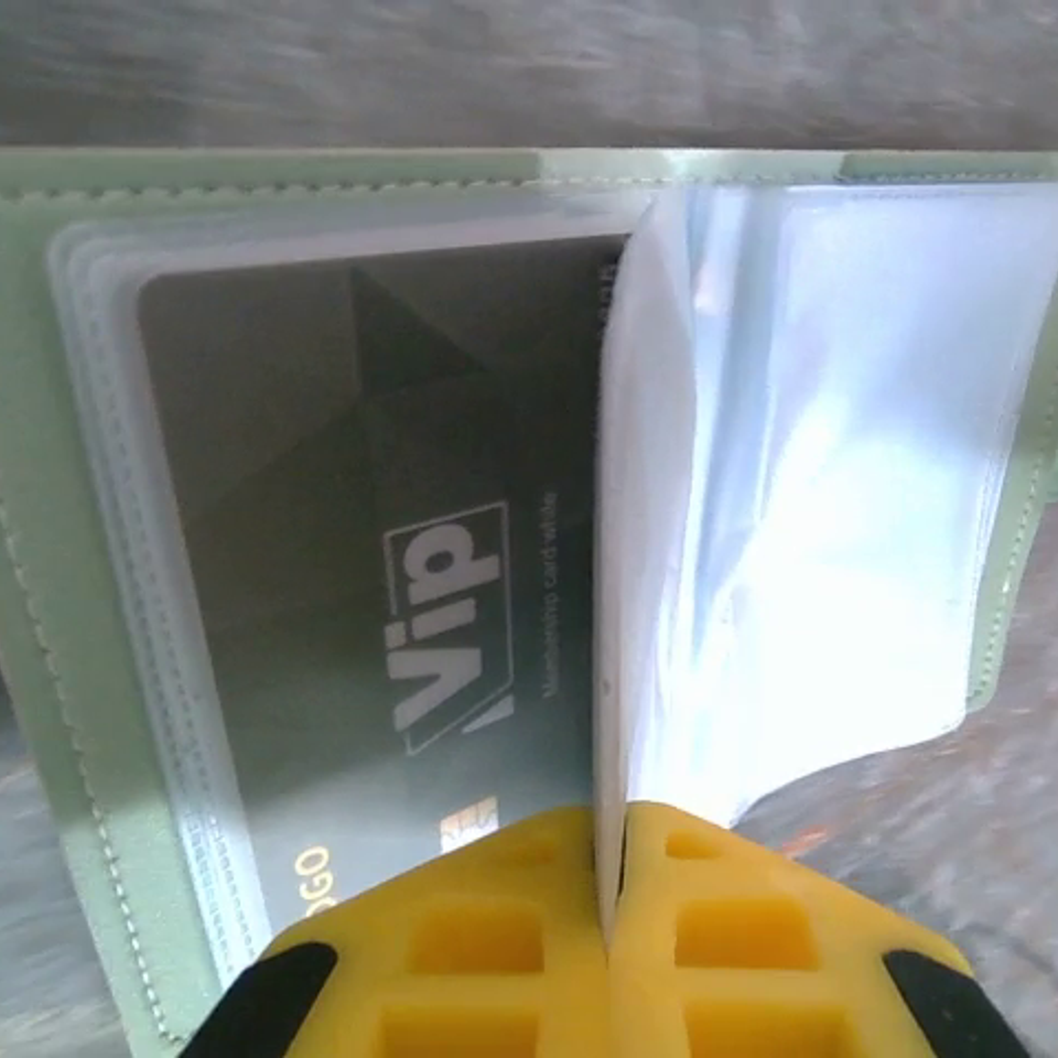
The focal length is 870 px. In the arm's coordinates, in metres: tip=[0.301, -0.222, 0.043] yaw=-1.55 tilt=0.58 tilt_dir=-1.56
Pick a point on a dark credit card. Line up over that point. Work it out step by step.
Dark credit card: at (397, 574)
Going straight down, the gripper lands at: (509, 739)
Error right in the picture ~ -0.011 m
Error up in the picture ~ 0.027 m
Picture right, in the arm's axes = (cos(yaw), sin(yaw)) = (cos(-1.55), sin(-1.55)) = (0.021, -1.000)
Picture up, in the arm's axes = (-sin(yaw), cos(yaw)) = (1.000, 0.021)
Move = error right * picture right + error up * picture up = -0.011 * (0.021, -1.000) + 0.027 * (1.000, 0.021) = (0.027, 0.012) m
Goal = tip + move = (0.301, -0.222) + (0.027, 0.012) = (0.328, -0.210) m
Distance to move = sqrt(0.027**2 + 0.012**2) = 0.030 m
Already lined up (within 0.02 m)? 0.030 >= 0.02, so no
